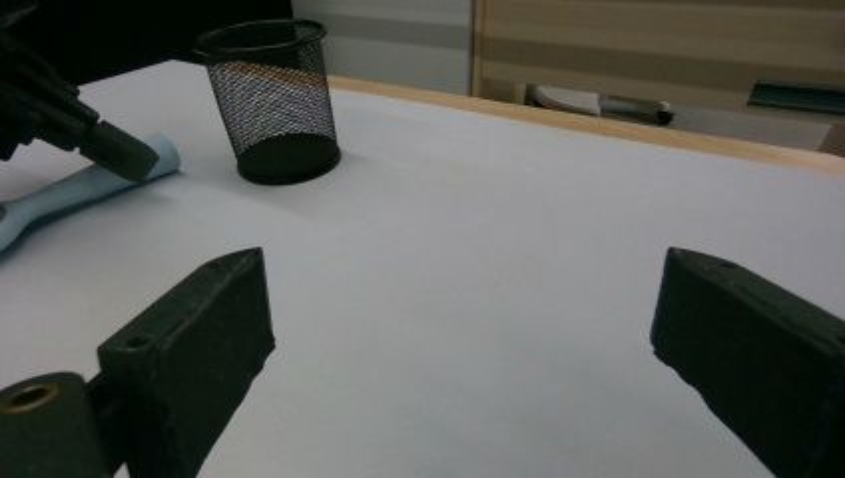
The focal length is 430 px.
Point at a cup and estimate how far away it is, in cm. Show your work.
Location: (274, 98)
Edge pixels: (219, 109), (330, 96)
Size in pixels = √((330 − 219)² + (109 − 96)²) = 112 px
Real size ≈ 7.7 cm
Depth = focal length × real size / size in pixels = 430 × 7.7 / 112 = 29.6 cm
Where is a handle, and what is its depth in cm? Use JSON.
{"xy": [90, 184], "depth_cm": 30.3}
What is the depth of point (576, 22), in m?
1.263
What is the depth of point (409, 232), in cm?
27.1
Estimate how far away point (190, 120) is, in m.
0.437
